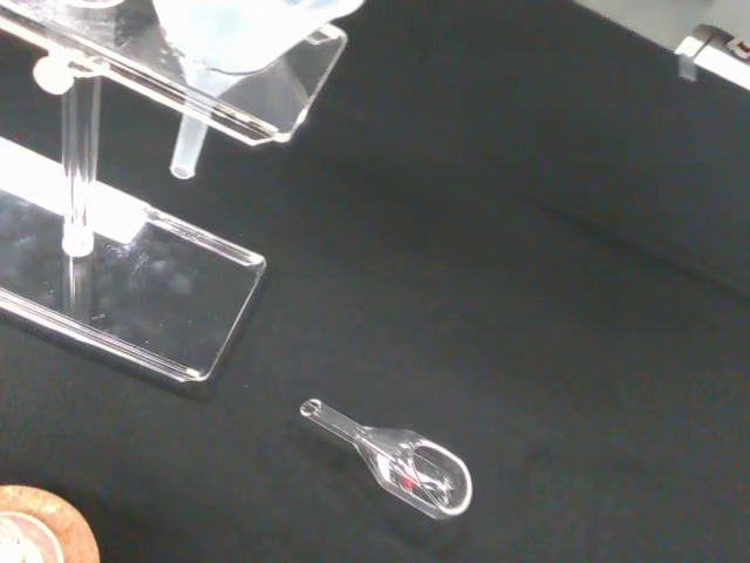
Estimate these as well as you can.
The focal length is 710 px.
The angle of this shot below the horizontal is 50 deg.
